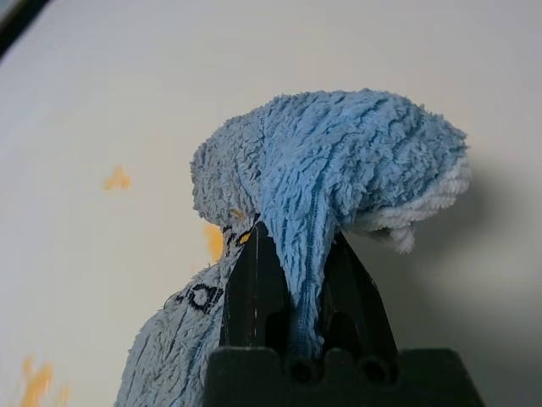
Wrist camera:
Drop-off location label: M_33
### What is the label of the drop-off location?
M_33

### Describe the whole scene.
A black gripper is pinching a fuzzy blue and grey cloth item with white edging on one side. Part of the cloth hangs down to the left and has dark and orange stitched details. Behind it is a plain pale surface with a few orange marks.

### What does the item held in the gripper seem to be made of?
Soft, fuzzy fabric

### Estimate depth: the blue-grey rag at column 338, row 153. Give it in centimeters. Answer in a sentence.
The photo places the blue-grey rag at column 338, row 153 at a depth of 9.7 centimeters.

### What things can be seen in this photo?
A black gripper, a fuzzy cloth item and a pale surface with some orange marks are in view.

